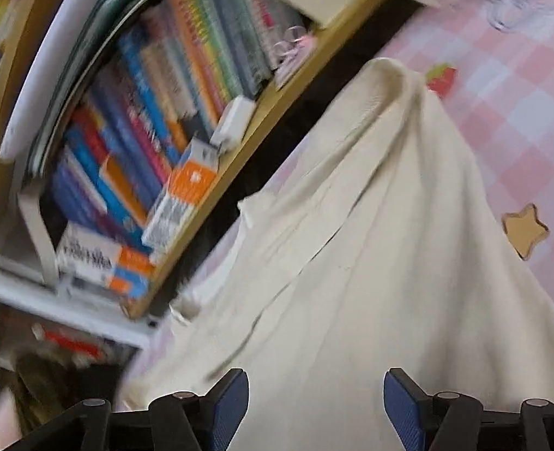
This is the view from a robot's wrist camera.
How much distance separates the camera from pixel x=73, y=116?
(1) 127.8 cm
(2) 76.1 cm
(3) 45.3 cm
(3) 45.3 cm
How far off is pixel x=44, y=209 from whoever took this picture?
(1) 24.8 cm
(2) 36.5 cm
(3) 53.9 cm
(3) 53.9 cm
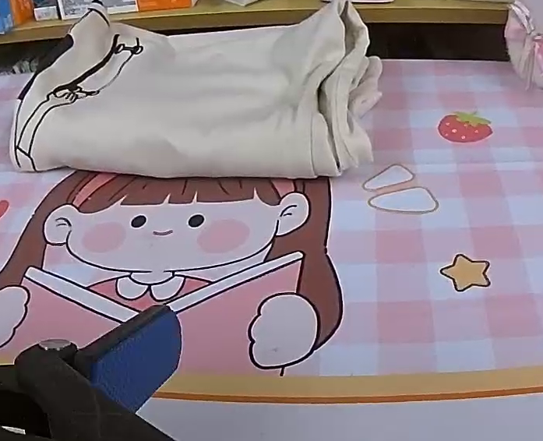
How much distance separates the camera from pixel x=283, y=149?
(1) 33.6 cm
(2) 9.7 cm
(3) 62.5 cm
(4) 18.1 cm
(1) 33.6 cm
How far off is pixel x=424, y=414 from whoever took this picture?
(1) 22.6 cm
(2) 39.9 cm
(1) 22.6 cm
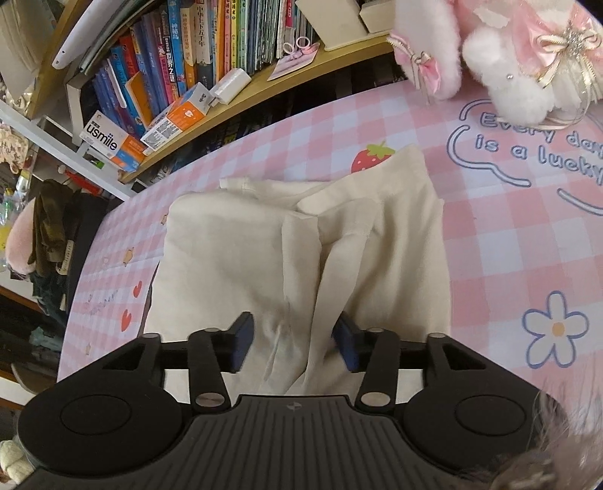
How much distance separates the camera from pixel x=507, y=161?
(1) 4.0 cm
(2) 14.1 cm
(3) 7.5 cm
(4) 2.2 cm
(2) 14.1 cm
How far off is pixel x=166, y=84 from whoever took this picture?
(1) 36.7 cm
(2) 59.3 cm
(1) 36.7 cm
